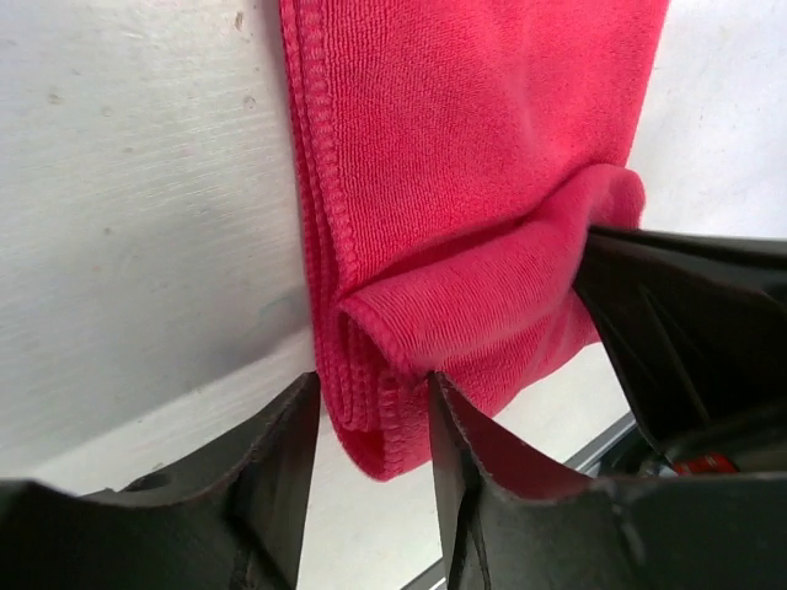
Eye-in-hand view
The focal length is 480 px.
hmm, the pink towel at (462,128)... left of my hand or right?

Right!

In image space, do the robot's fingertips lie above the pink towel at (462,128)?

No.

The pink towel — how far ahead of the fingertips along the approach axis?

The pink towel is 6.6 cm ahead.

